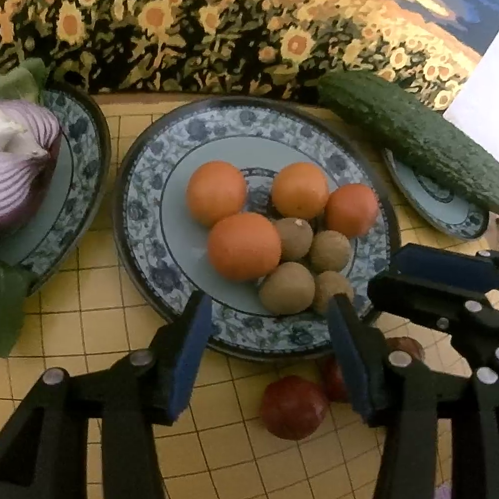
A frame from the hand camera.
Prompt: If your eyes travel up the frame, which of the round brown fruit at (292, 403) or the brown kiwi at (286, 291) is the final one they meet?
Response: The brown kiwi.

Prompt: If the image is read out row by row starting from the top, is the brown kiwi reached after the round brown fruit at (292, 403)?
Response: No.

